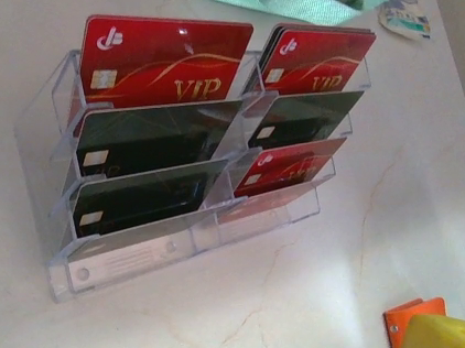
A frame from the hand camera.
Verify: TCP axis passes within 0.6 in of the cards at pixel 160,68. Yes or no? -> No
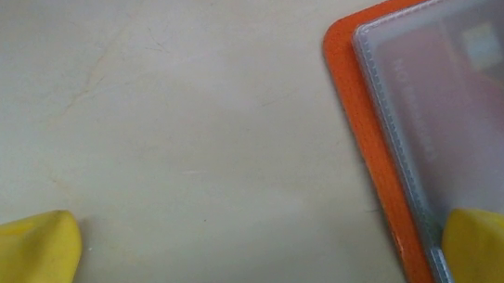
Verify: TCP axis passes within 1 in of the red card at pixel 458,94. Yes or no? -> No
